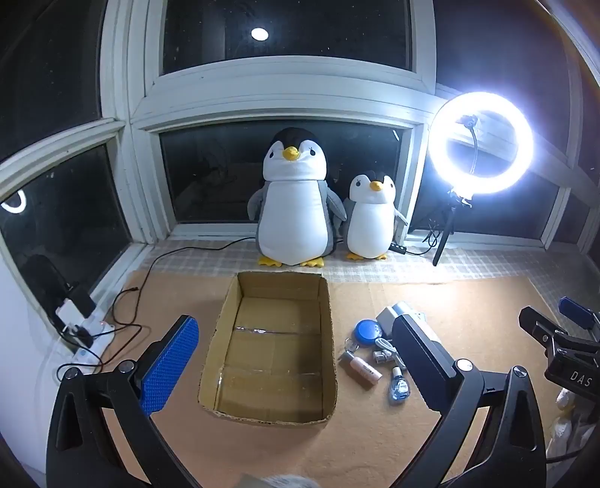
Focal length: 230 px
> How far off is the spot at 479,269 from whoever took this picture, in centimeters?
51.6
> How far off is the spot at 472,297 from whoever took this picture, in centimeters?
43.0
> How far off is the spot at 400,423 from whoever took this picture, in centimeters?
23.9
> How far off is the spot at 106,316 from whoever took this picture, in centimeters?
36.8
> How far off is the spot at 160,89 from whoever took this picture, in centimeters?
37.6
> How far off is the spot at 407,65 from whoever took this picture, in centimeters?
35.1
